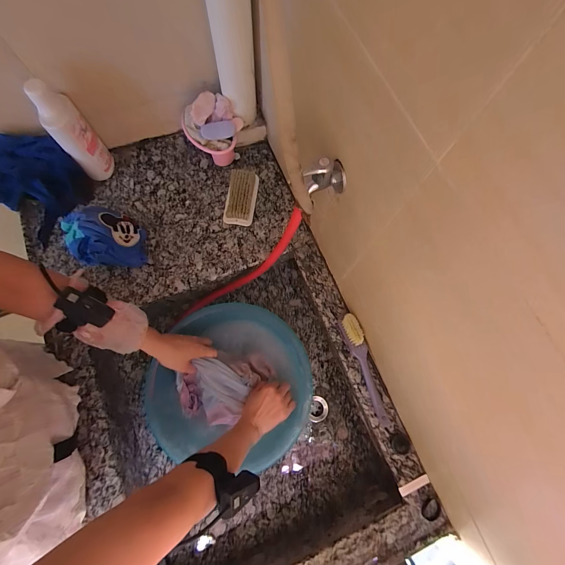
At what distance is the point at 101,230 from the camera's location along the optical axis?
1.811 ft

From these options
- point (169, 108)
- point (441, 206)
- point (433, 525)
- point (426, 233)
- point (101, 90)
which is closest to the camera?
point (441, 206)

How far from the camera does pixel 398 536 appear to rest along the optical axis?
515 millimetres

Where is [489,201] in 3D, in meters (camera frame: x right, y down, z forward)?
(0.164, -0.064, 0.227)

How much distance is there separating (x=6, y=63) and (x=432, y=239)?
73.0 cm

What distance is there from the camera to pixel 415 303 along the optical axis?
0.373 meters

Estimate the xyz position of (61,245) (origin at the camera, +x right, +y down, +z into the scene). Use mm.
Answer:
(-488, -81, 633)

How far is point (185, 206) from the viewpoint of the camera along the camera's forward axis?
0.680 meters

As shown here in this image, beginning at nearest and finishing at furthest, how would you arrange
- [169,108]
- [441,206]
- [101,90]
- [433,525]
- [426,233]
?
[441,206]
[426,233]
[433,525]
[101,90]
[169,108]

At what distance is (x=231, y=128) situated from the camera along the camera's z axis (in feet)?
2.110

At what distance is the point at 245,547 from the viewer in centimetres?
64.9

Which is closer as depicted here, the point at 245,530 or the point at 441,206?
the point at 441,206

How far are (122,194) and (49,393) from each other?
1.474ft

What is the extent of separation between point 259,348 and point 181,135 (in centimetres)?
57.6

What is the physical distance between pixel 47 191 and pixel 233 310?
1.539ft

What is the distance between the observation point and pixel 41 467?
12.35 inches

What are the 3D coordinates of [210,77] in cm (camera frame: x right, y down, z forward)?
(-16.1, -45.5, 63.6)

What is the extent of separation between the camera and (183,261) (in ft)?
2.093

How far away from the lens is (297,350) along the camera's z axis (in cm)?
64.5

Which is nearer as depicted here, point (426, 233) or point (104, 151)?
point (426, 233)

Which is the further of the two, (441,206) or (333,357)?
(333,357)

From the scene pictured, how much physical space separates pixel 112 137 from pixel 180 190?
19.3 centimetres
